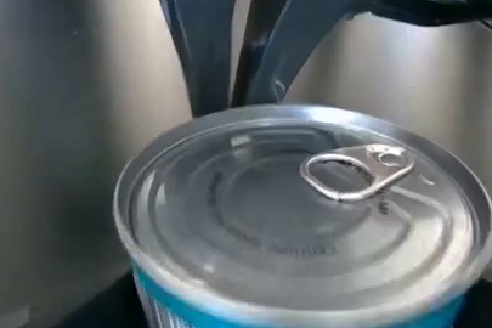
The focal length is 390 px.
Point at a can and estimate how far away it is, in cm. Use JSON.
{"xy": [305, 220], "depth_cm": 8.2}
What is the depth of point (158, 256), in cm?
7.4
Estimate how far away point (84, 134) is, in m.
0.17
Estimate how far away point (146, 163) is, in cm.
9.0
